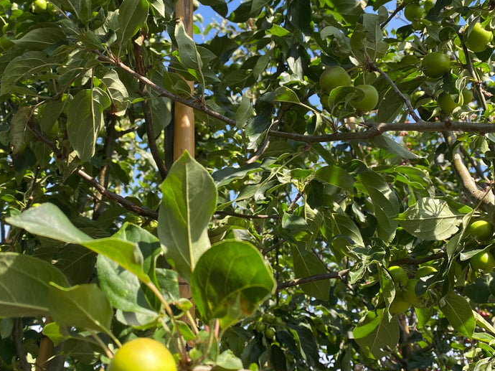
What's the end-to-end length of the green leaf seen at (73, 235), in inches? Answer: 3.1 in.
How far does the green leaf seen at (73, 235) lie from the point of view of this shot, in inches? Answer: 14.5 in.
